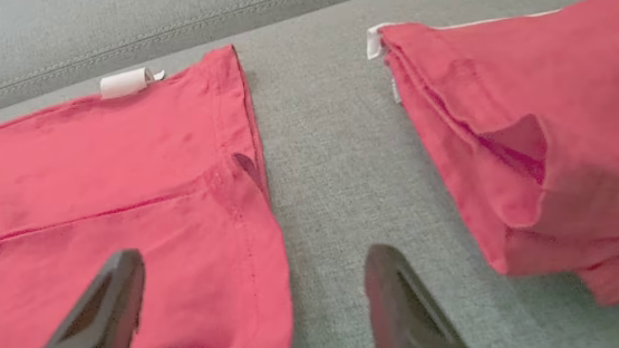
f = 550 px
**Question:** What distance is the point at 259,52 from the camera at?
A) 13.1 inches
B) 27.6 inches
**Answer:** A)

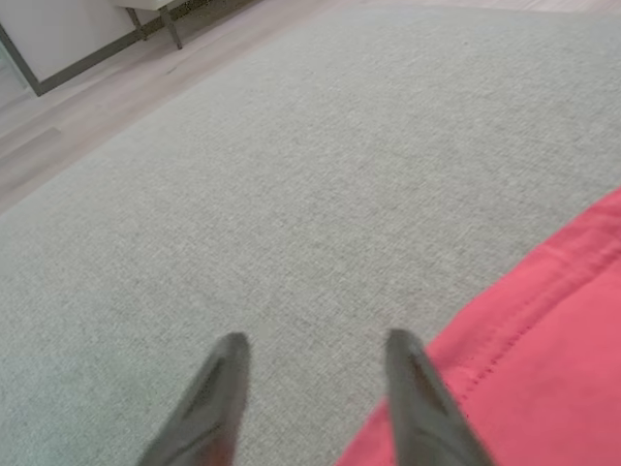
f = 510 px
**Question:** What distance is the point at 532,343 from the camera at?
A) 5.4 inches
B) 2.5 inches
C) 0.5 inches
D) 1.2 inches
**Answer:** A)

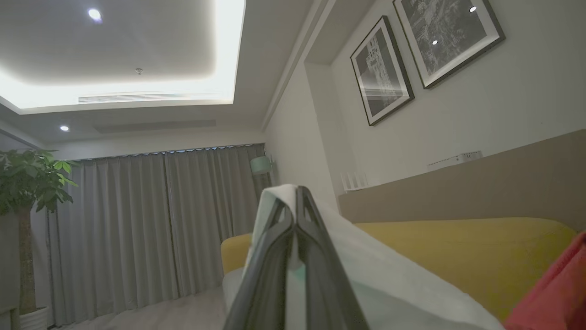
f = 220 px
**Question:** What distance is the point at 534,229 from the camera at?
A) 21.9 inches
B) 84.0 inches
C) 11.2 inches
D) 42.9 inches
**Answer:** A)

